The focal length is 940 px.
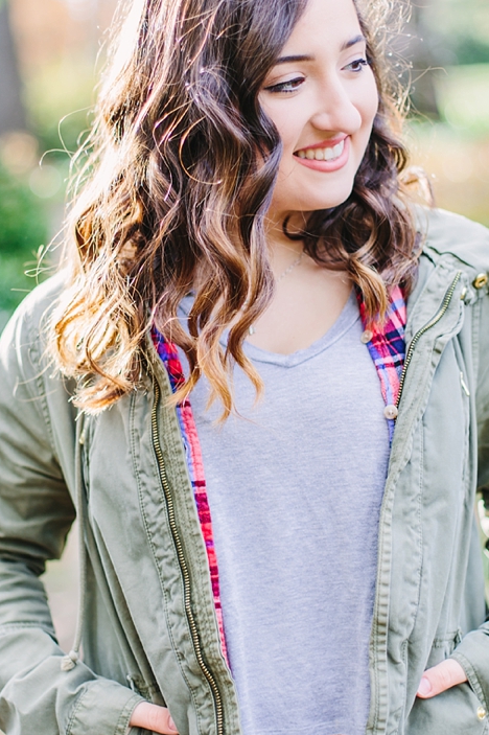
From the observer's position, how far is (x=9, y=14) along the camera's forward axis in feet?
54.7

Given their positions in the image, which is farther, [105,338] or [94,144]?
[94,144]

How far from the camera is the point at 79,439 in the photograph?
173 centimetres

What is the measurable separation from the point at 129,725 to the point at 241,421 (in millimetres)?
566

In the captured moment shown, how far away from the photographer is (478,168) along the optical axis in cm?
1340

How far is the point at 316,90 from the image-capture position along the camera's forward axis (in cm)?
168

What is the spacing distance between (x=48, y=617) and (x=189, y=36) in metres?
1.16

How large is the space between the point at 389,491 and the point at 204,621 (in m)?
0.38

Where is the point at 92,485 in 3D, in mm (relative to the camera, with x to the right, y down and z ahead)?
(-267, 207, 1670)

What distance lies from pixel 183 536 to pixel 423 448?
44 centimetres

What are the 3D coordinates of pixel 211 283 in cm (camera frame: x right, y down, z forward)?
(-6, -15, 171)

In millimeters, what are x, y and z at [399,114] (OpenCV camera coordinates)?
(348, -568, 2082)

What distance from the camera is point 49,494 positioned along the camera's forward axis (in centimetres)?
188

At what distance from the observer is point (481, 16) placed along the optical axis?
137ft

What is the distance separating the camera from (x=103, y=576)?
1746 mm

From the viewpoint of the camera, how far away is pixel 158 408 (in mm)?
1661

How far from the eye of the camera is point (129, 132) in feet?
5.93

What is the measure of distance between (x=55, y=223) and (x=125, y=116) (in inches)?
429

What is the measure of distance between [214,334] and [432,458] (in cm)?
44

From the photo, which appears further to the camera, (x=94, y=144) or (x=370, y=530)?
(x=94, y=144)
